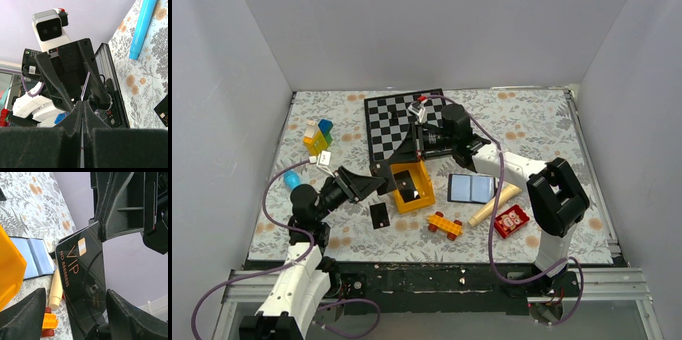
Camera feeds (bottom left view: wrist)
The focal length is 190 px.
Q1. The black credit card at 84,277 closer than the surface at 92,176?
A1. Yes

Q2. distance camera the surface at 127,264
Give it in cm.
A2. Approx. 85.6cm

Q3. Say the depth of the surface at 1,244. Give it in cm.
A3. Approx. 30.0cm

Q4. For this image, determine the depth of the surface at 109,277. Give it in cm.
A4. Approx. 89.0cm

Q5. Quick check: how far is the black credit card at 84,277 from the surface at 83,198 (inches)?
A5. Approx. 31.4in

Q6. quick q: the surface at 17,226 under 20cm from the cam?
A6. No

